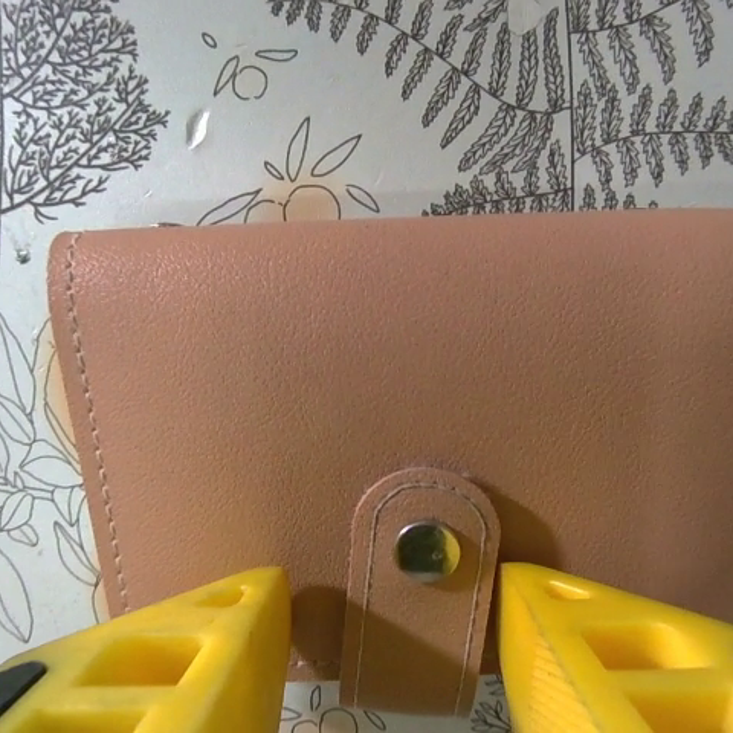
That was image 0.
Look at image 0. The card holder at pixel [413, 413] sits 0.030 meters from the gripper's fingertips.
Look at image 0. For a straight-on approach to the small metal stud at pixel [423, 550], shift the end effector 0.004 meters right and 0.013 meters up.
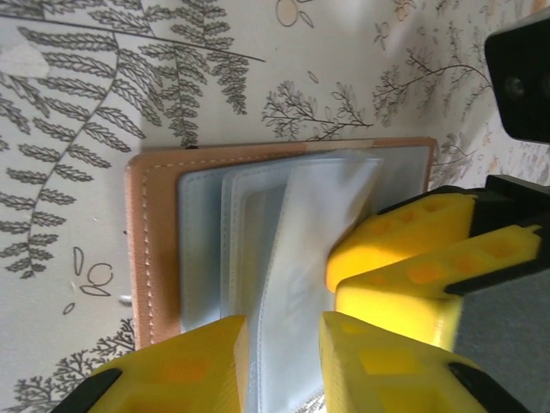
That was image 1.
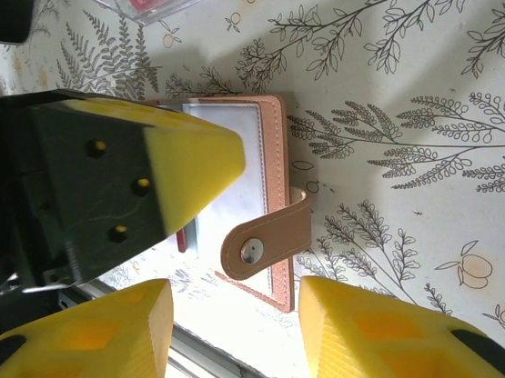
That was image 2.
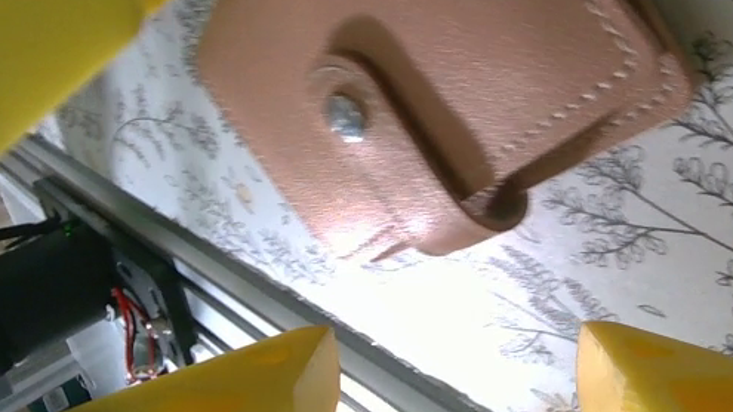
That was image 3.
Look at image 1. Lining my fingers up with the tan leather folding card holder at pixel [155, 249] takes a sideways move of 0.033 meters left.
